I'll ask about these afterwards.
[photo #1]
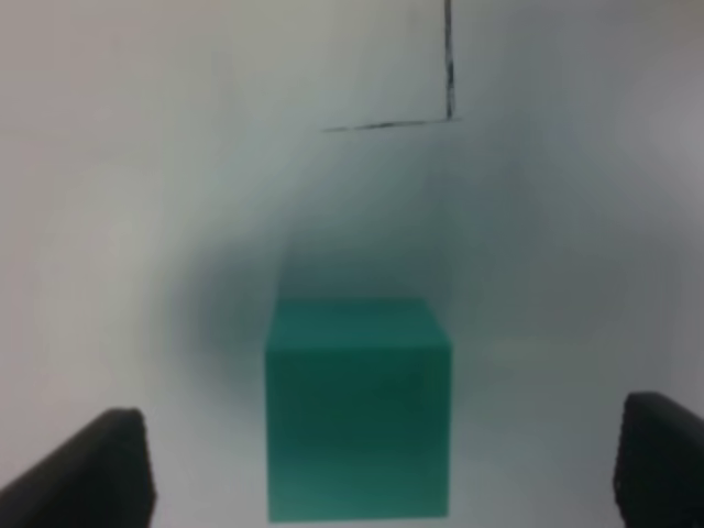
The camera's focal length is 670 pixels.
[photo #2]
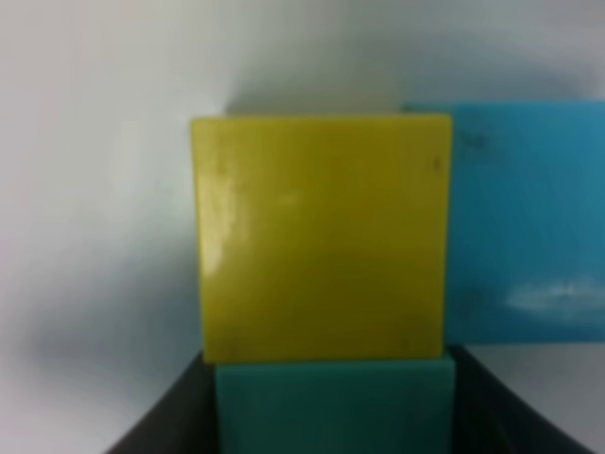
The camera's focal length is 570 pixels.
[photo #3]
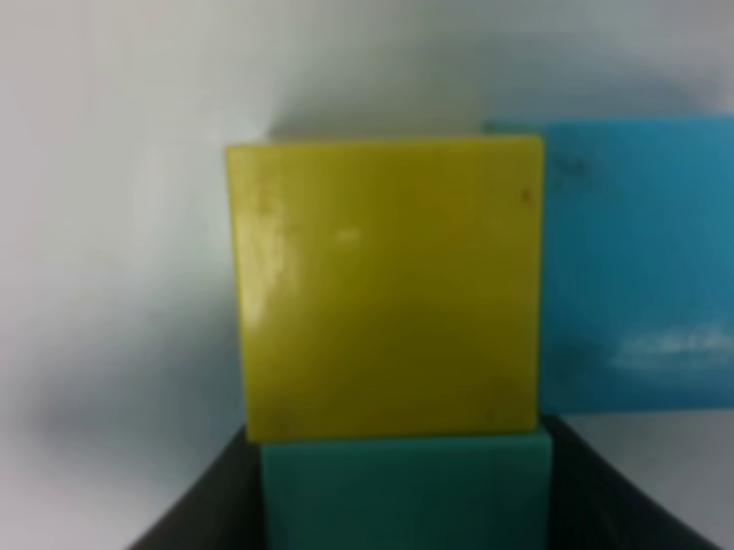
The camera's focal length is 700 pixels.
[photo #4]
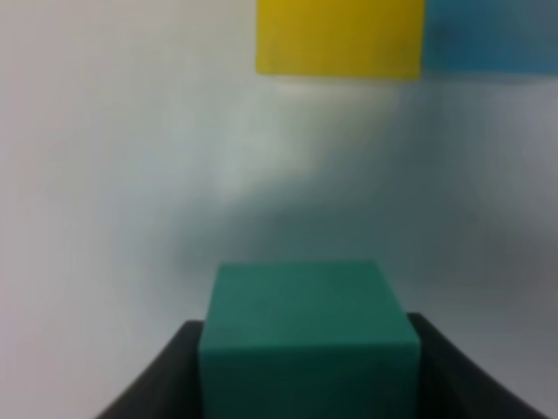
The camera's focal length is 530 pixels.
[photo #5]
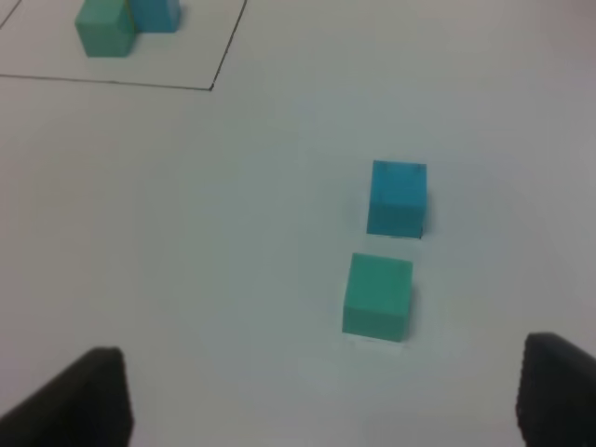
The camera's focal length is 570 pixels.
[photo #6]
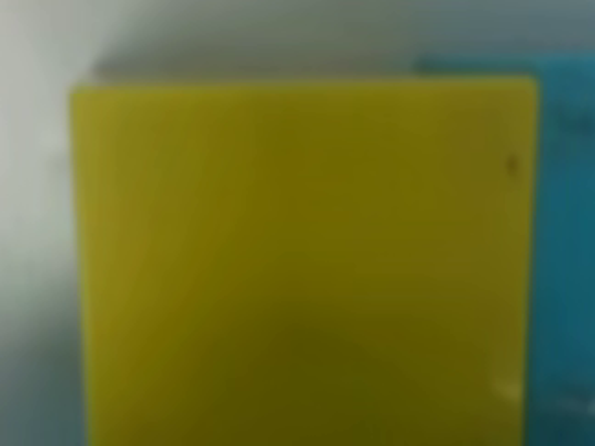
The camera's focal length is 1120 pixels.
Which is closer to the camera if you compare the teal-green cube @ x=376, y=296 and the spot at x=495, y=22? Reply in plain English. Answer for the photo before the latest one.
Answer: Between the teal-green cube @ x=376, y=296 and the spot at x=495, y=22, the one more in the foreground is the teal-green cube @ x=376, y=296.
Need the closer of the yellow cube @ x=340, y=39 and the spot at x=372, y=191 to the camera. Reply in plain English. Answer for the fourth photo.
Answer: The nearer to the camera, of the yellow cube @ x=340, y=39 and the spot at x=372, y=191, is the yellow cube @ x=340, y=39.
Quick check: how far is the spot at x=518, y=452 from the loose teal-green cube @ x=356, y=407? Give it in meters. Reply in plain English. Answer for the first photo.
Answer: The distance separating the spot at x=518, y=452 and the loose teal-green cube @ x=356, y=407 is roughly 0.069 m.
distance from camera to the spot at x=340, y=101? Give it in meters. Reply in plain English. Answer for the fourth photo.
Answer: The spot at x=340, y=101 appears at a camera distance of 0.168 m.
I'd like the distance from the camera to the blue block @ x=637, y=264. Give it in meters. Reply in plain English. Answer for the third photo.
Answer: The blue block @ x=637, y=264 appears at a camera distance of 0.094 m.
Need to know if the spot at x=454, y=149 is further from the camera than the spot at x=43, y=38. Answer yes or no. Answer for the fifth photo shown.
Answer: No
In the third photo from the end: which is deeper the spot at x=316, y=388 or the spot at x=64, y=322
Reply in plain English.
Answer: Depth comparison of the spot at x=316, y=388 and the spot at x=64, y=322: the farther is the spot at x=64, y=322.
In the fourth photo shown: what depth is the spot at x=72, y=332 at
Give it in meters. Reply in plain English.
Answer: The spot at x=72, y=332 lies at roughly 0.187 m from the camera.
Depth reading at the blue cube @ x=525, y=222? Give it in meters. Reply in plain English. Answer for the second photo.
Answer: Along the camera's viewing axis, the blue cube @ x=525, y=222 is 0.094 m out.
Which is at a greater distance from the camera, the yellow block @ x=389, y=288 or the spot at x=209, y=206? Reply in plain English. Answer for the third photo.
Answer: Seen from the camera, of the yellow block @ x=389, y=288 and the spot at x=209, y=206 the further one is the spot at x=209, y=206.
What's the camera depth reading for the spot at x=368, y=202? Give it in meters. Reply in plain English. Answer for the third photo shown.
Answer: The distance from the camera to the spot at x=368, y=202 is 0.090 m.
